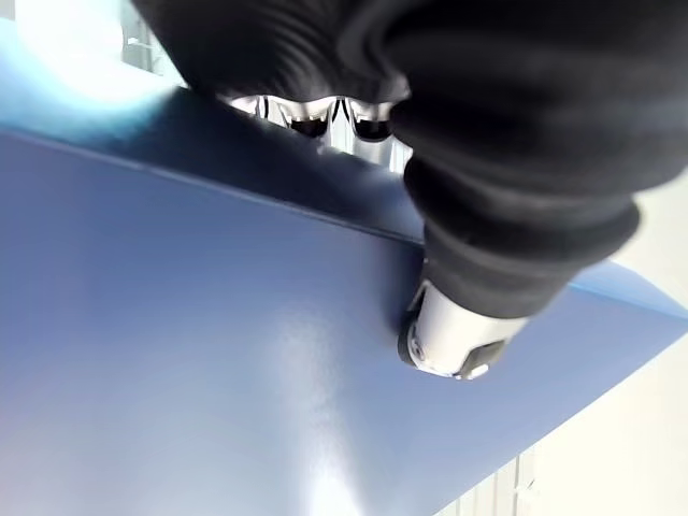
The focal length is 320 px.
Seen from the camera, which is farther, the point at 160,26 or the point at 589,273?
the point at 589,273

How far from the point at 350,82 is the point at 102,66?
78 mm

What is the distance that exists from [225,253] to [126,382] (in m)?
0.06

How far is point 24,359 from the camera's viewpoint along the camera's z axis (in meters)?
0.10

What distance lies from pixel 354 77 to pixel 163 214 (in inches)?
2.21

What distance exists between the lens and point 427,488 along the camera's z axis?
193mm

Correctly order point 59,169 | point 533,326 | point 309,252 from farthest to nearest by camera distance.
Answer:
point 533,326 > point 309,252 > point 59,169

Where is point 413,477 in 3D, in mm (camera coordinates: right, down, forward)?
(32, 115, 180)

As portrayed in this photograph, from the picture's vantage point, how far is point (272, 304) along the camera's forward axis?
0.11m

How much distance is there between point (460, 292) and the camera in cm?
7.8

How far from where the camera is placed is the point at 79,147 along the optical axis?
0.223 feet

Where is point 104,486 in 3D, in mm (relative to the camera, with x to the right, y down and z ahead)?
(-106, 93, 139)

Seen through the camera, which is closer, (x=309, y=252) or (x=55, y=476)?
(x=309, y=252)

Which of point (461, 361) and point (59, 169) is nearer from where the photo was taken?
point (59, 169)

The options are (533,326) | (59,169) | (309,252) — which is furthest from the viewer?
(533,326)

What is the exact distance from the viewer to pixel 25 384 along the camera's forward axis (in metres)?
0.10

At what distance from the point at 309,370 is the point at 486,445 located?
11.0 centimetres

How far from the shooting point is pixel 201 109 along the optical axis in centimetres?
10.1

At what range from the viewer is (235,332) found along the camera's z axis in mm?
112

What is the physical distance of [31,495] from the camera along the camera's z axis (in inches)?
5.32

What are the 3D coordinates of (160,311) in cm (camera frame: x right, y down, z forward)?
(-5.7, 1.3, 9.7)

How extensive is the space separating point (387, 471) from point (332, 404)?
2.20 inches

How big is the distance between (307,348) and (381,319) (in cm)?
3.1
